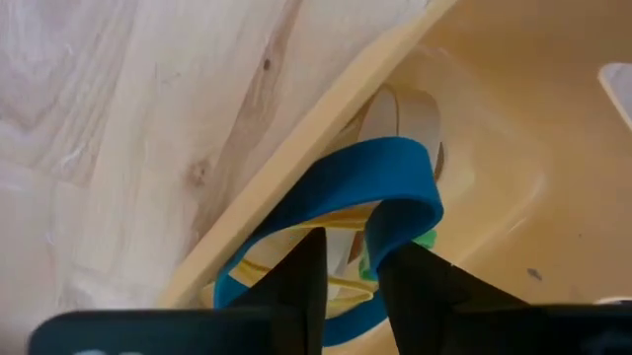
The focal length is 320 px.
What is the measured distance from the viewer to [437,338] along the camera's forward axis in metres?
0.062

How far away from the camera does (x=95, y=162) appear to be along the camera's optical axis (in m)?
0.139

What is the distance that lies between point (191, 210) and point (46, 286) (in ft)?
0.300

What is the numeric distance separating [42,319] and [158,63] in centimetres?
16.0

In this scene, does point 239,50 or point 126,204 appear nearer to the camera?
point 239,50

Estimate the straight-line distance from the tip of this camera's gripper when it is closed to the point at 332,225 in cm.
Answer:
1.5

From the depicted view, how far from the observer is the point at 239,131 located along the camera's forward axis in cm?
13.9

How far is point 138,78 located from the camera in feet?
0.411

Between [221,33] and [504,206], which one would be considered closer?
[221,33]

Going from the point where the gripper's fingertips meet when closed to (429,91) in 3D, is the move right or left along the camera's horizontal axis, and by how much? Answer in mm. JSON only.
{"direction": "right", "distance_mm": 36}

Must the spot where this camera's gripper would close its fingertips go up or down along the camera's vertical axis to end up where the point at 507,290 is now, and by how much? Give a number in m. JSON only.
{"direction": "down", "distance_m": 0.034}

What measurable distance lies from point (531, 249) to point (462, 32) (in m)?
0.109

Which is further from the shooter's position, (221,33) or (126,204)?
(126,204)

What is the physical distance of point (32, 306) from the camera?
17.0 centimetres

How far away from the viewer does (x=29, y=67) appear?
0.120 m

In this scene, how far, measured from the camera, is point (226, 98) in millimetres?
132

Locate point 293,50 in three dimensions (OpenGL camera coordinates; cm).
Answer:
(-1.0, 5.1, -12.6)

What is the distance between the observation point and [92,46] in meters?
0.119

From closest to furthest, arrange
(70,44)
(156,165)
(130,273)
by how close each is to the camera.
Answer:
(70,44)
(156,165)
(130,273)

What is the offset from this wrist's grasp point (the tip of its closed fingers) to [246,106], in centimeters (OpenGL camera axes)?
(-4.0, 5.0, -2.5)

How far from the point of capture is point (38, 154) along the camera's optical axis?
135 mm

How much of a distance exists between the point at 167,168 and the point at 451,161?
5.11 inches

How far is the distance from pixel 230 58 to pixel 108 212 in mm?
94

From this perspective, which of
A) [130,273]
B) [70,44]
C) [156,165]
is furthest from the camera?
[130,273]

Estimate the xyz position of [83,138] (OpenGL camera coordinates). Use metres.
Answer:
(-0.099, 0.018, -0.134)

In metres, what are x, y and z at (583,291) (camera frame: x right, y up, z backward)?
(0.110, -0.046, -0.132)

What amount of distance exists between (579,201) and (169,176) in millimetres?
181
